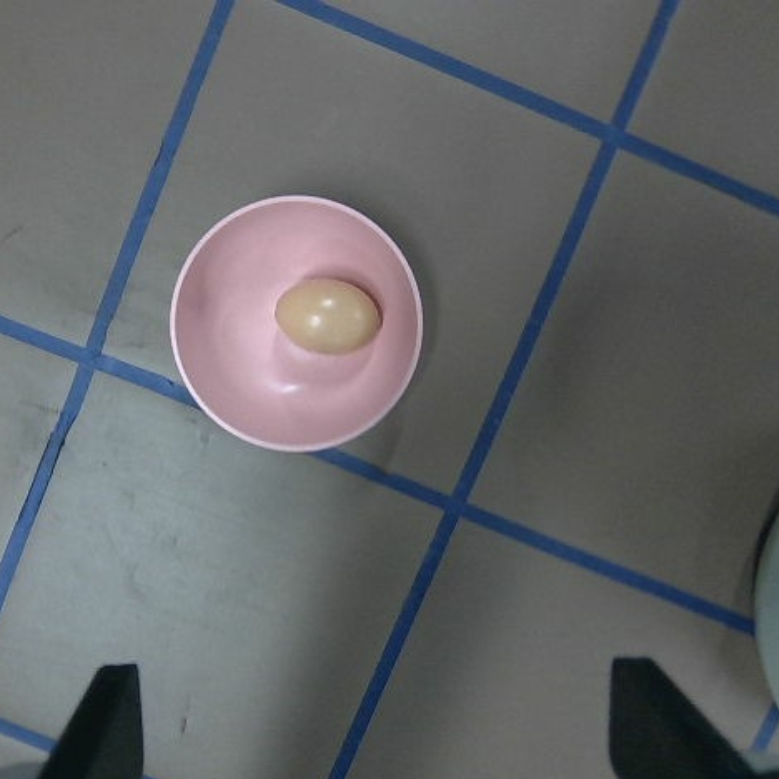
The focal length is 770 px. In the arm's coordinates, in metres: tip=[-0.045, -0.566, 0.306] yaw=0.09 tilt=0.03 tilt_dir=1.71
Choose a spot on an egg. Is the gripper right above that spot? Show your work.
Egg: at (325, 315)
Where the gripper would land: (330, 455)
Offset right in the image ≈ -0.003 m
Offset up in the image ≈ 0.085 m
Image right, in the arm's axes = (cos(yaw), sin(yaw)) = (cos(0.09), sin(0.09)) = (0.996, 0.090)
Image up, in the arm's axes = (-sin(yaw), cos(yaw)) = (-0.090, 0.996)
Move = offset right × image right + offset up × image up = -0.003 × (0.996, 0.090) + 0.085 × (-0.090, 0.996) = (-0.011, 0.084) m
Goal = tip + move = (-0.045, -0.566) + (-0.011, 0.084) = (-0.056, -0.482) m
Distance to move = √((-0.011)² + 0.084²) = 0.085 m
Lined up (within 0.02 m)? 0.085 ≥ 0.02, so no
